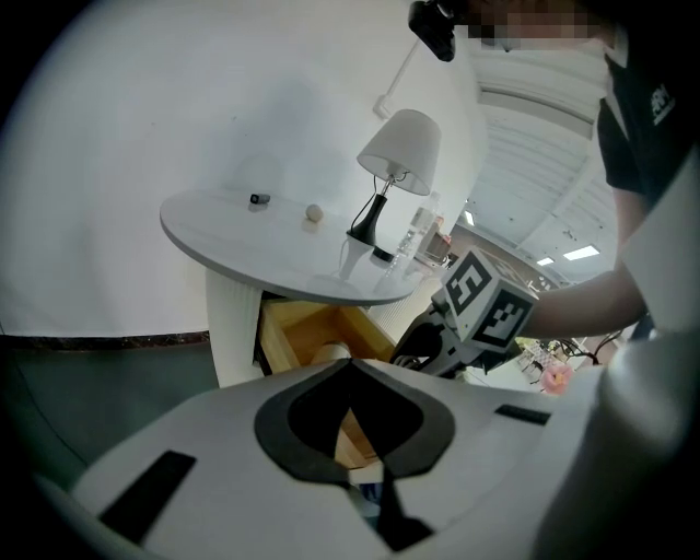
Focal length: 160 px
The estimated depth of the point at <493, 223> from the camera is 147.9 inches.
From the viewpoint of this photo, the point at <364, 245> is 16.5 inches away.
The camera sees the point at <326, 190> at a depth of 26.9 inches.
Depth-wise, of the point at <300, 283> and the point at <453, 218>, the nearer is the point at <300, 283>.
